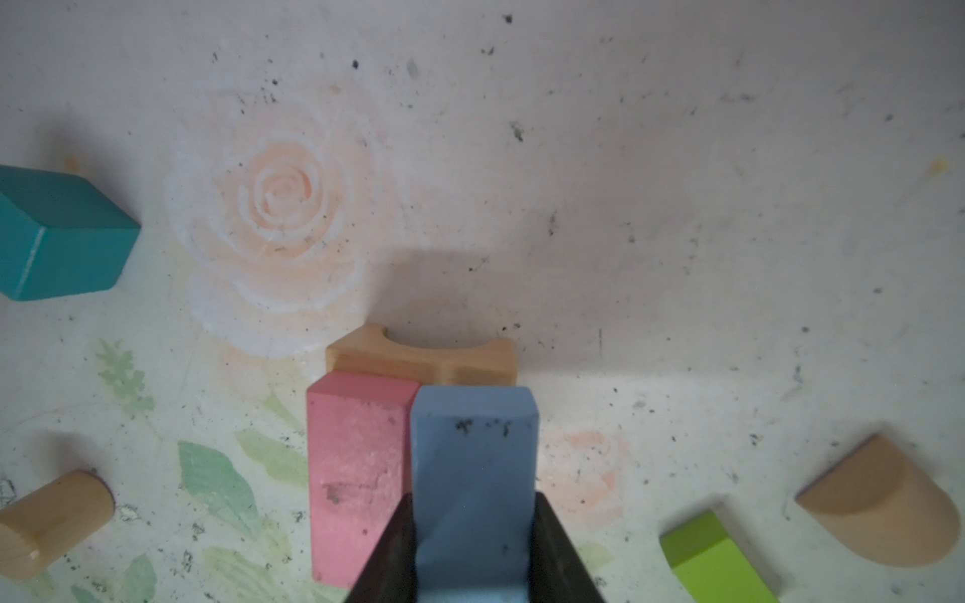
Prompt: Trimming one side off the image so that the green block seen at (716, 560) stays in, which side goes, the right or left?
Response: left

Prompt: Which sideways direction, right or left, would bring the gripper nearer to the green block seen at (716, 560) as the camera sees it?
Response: right

